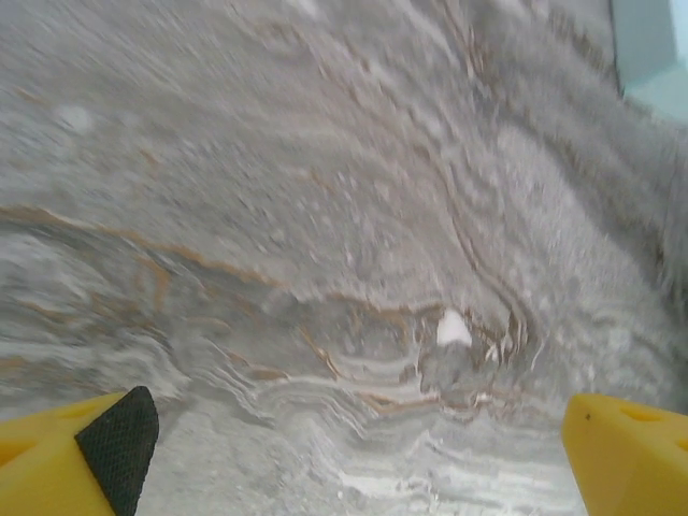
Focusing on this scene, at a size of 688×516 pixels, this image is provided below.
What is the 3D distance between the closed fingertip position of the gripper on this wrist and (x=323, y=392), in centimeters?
8.2

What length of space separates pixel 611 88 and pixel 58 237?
358 mm

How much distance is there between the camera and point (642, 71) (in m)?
0.298

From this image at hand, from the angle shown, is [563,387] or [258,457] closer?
[258,457]

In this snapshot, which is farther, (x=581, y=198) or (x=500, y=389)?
(x=581, y=198)

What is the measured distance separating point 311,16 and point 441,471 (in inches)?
8.71

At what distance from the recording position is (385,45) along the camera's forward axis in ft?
0.716

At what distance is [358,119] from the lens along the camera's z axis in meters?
0.203

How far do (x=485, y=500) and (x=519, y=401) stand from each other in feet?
0.168

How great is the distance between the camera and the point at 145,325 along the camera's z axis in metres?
0.147

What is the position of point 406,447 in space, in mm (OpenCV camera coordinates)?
(25, 83, 184)

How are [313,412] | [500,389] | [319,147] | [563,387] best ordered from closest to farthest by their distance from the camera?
[313,412] < [319,147] < [500,389] < [563,387]

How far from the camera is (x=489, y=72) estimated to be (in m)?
0.252

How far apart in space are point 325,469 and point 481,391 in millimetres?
87

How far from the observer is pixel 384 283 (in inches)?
7.62

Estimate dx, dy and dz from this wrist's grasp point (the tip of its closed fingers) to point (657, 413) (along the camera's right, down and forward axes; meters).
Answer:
(0.056, -0.006, -0.016)

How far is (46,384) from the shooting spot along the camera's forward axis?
0.433 ft

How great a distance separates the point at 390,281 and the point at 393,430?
66 millimetres

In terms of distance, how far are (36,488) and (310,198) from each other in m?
0.140

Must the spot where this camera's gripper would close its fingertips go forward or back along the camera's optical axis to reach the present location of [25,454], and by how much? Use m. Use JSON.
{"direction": "back", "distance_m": 0.028}

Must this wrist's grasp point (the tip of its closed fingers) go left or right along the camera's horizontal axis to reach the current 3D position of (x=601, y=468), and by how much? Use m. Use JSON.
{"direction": "right", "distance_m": 0.047}

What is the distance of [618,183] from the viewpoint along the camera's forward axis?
292 millimetres

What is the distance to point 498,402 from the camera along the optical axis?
0.693 feet

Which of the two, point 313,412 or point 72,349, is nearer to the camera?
point 72,349

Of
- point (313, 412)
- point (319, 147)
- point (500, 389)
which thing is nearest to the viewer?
point (313, 412)

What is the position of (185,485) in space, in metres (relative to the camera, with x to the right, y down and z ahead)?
(-0.057, 0.078, 0.144)

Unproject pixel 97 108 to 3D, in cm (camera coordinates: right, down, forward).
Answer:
(-9.2, -5.5, 15.2)
